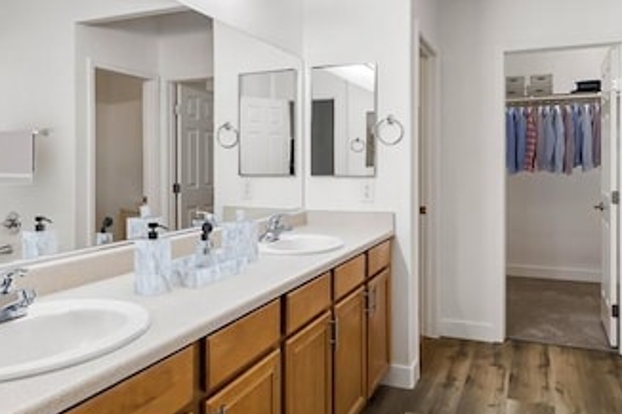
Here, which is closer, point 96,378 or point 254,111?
point 96,378

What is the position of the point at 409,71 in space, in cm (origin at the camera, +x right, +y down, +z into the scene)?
(53, -74, 281)

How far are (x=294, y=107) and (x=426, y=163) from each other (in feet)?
3.54

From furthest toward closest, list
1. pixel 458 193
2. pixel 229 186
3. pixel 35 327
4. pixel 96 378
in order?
pixel 458 193 → pixel 229 186 → pixel 35 327 → pixel 96 378

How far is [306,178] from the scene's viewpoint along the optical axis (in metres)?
3.06

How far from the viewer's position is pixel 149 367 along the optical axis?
1.10 metres

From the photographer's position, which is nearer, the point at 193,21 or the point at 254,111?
the point at 193,21

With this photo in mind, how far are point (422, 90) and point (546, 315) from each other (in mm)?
2047

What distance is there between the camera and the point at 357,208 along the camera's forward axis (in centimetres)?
298

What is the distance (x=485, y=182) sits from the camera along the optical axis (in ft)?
11.7

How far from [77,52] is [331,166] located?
5.35ft

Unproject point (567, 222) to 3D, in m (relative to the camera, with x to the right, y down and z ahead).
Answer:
(2.53, 0.12, 5.32)

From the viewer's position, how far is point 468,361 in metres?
3.29

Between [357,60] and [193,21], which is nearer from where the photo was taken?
[193,21]

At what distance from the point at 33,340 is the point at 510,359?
284cm

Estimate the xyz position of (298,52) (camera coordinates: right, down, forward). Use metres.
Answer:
(-0.08, -0.91, 2.99)

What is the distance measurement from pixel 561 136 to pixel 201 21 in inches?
153

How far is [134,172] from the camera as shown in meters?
1.92

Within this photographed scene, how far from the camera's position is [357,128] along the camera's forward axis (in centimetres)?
293

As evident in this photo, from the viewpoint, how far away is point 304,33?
3038 millimetres

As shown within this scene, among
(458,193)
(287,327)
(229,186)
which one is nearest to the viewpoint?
(287,327)

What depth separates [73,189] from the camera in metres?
1.66

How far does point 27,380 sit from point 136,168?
3.67 feet
